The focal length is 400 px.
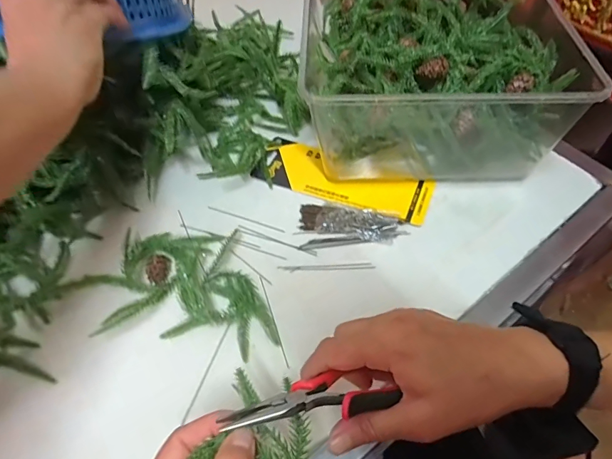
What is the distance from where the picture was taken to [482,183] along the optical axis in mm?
494

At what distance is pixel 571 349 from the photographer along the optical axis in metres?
0.220

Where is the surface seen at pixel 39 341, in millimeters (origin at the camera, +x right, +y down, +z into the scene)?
(-254, 108, 409)

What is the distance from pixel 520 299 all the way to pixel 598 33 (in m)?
0.701

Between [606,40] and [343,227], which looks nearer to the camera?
[343,227]

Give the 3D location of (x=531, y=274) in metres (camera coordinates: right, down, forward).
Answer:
(0.239, 0.048, 0.403)

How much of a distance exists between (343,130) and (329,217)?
0.103m

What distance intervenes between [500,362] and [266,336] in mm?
229

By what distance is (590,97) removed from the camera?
0.343 meters

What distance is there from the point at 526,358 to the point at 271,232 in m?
0.304

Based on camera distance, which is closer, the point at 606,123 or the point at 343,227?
the point at 343,227

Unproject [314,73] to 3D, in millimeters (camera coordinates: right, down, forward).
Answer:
(13, -215, 549)

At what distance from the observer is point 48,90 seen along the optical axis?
293mm

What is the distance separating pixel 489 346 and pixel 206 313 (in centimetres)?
25.7

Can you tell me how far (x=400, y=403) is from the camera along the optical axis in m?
0.233

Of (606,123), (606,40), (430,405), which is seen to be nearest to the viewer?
(430,405)

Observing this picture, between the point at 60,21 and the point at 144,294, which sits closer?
the point at 60,21

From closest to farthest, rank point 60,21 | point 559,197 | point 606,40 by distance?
1. point 60,21
2. point 559,197
3. point 606,40

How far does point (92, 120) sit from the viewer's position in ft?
1.492

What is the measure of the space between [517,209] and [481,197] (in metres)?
0.045

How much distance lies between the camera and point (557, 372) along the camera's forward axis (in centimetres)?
21.4

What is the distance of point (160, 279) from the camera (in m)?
0.424

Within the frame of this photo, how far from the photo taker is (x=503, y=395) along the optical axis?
0.693ft
